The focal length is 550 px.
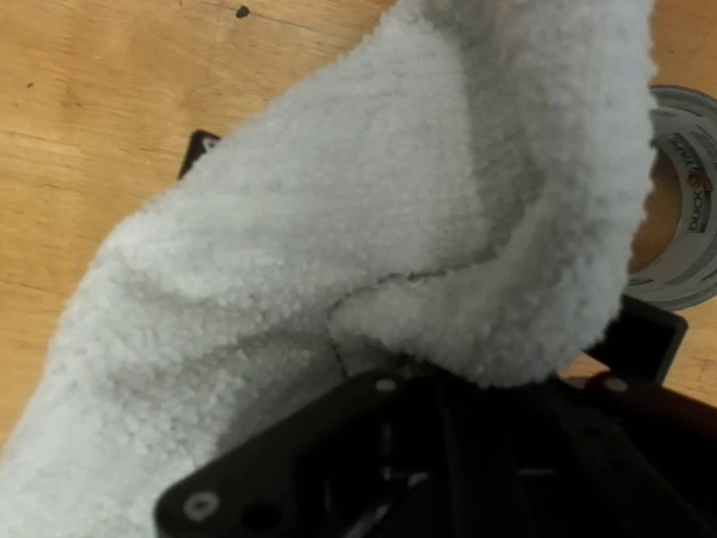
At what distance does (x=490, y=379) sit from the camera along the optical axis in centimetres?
11.4

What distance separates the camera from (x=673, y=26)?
257mm

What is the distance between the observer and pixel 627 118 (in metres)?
0.103

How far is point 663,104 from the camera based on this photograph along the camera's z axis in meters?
0.218

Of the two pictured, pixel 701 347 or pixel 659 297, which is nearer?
pixel 659 297

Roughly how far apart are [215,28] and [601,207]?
214 mm

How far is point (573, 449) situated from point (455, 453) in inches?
0.80

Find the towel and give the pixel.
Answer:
(345, 217)

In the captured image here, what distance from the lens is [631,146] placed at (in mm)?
103

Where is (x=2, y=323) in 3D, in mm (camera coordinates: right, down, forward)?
(-175, 27, 270)

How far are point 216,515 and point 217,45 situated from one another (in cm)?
22.8

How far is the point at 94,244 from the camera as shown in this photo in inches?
10.49

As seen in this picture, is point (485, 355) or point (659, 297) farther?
point (659, 297)

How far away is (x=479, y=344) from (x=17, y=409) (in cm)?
26.2

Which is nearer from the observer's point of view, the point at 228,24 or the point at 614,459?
the point at 614,459

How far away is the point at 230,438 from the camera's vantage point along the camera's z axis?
12.5 cm

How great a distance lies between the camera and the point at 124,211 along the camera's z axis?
0.868ft

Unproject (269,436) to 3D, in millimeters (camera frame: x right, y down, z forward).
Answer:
(-16, 31, 102)
